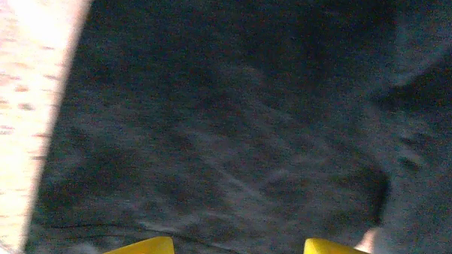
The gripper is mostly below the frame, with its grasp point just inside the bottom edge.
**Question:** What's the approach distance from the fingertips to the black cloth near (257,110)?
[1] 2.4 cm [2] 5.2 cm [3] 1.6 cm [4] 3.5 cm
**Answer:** [2] 5.2 cm

